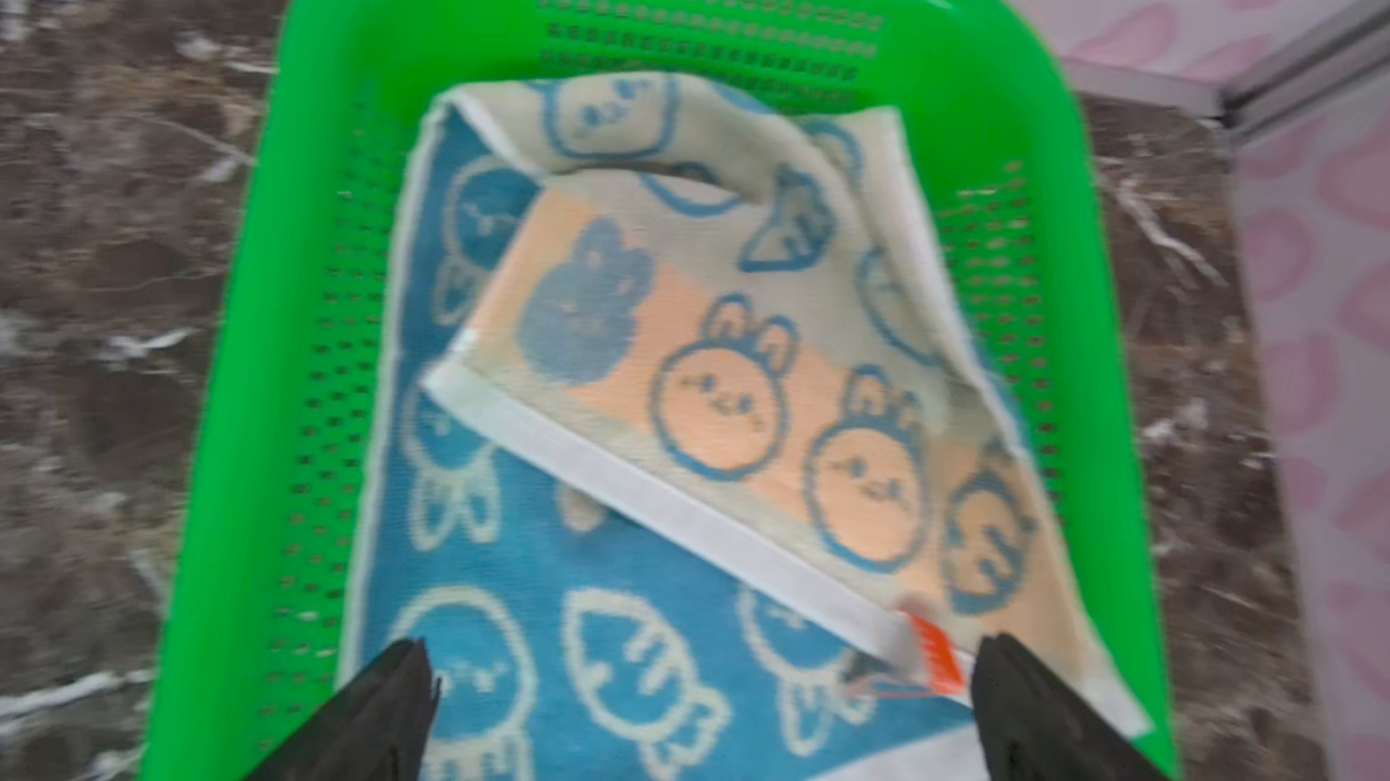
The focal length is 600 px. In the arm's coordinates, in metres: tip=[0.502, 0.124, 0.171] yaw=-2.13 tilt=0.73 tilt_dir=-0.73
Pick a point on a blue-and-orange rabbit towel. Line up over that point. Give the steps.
Blue-and-orange rabbit towel: pixel (679, 339)
Going straight down, the gripper lands at: (650, 583)
Offset right in the picture ≈ 0.010 m
Offset up in the picture ≈ 0.076 m
Picture right, in the arm's axes = (cos(yaw), sin(yaw)) = (cos(-2.13), sin(-2.13)) = (-0.531, -0.848)
Picture up, in the arm's axes = (-sin(yaw), cos(yaw)) = (0.848, -0.531)
Move = offset right × picture right + offset up × picture up = 0.010 × (-0.531, -0.848) + 0.076 × (0.848, -0.531) = (0.059, -0.049) m
Target = tip + move = (0.502, 0.124) + (0.059, -0.049) = (0.561, 0.075) m
Distance to move = √(0.059² + (-0.049)²) = 0.077 m
Already lined up (within 0.02 m)? 0.077 ≥ 0.02, so no
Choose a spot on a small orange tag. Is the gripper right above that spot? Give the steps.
Small orange tag: pixel (932, 641)
Going straight down, the gripper lands at: (650, 583)
Offset right in the picture ≈ 0.091 m
Offset up in the picture ≈ -0.019 m
Picture right, in the arm's axes = (cos(yaw), sin(yaw)) = (cos(-2.13), sin(-2.13)) = (-0.531, -0.848)
Picture up, in the arm's axes = (-sin(yaw), cos(yaw)) = (0.848, -0.531)
Move = offset right × picture right + offset up × picture up = 0.091 × (-0.531, -0.848) + (-0.019) × (0.848, -0.531) = (-0.064, -0.067) m
Target = tip + move = (0.502, 0.124) + (-0.064, -0.067) = (0.438, 0.057) m
Distance to move = √((-0.064)² + (-0.067)²) = 0.093 m
Lined up (within 0.02 m)? 0.093 ≥ 0.02, so no
